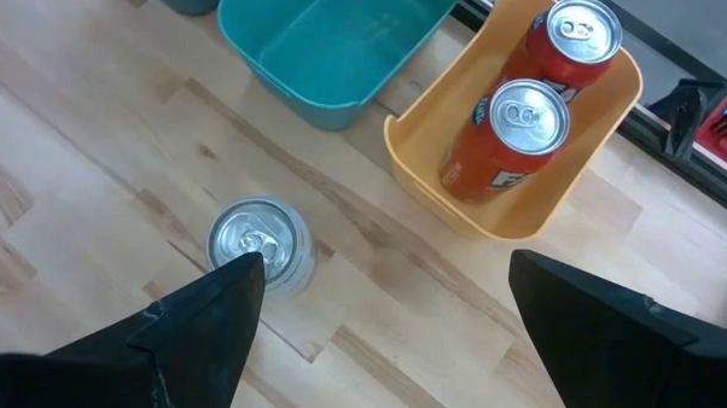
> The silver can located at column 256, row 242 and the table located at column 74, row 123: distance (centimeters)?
26.9
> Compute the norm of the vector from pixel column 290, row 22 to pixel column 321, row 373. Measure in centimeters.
33.7
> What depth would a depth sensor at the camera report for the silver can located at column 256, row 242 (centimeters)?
23.4
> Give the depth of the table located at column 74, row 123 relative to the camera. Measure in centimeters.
36.8
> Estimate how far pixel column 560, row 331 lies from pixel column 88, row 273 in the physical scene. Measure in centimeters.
38.1
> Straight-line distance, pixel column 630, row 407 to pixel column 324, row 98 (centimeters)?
35.9
